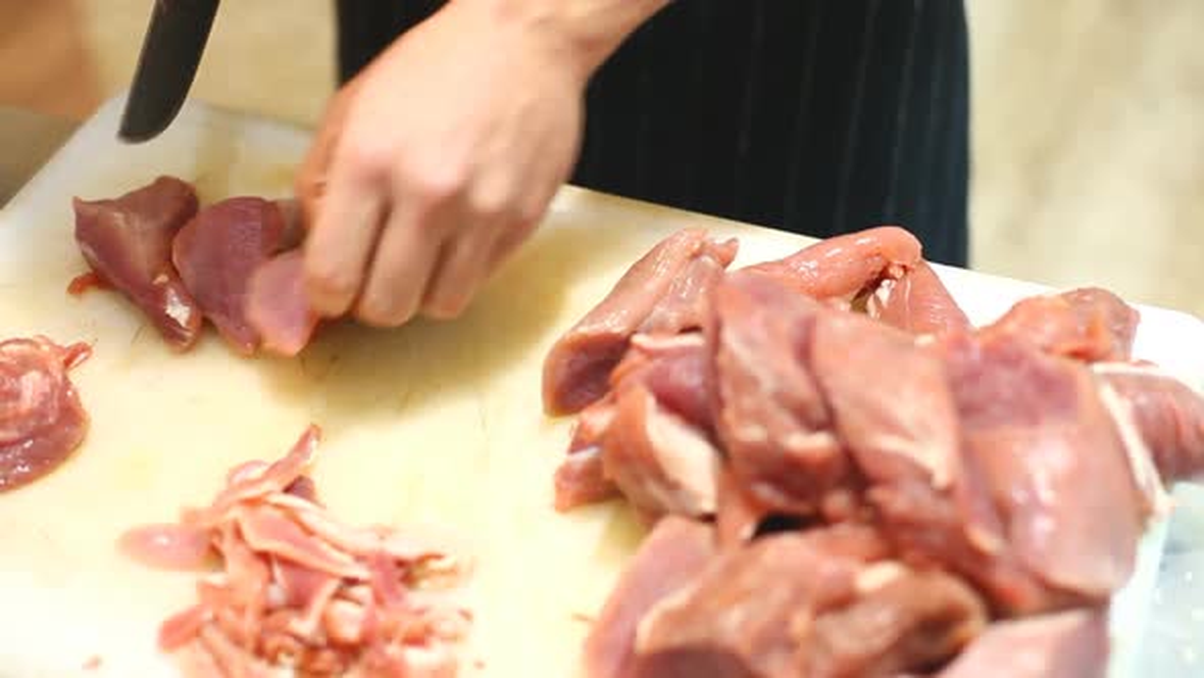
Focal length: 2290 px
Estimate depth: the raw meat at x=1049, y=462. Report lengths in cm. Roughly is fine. 100 cm, roughly.
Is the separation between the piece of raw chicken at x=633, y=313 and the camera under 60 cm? no
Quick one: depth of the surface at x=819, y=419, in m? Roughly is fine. Somewhere near 1.03 m.
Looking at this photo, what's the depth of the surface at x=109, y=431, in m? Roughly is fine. Its depth is about 1.17 m.
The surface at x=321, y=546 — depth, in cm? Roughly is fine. The depth is 109 cm.
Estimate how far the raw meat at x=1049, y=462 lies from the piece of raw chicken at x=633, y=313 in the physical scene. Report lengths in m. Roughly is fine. My estimate is 0.25 m.
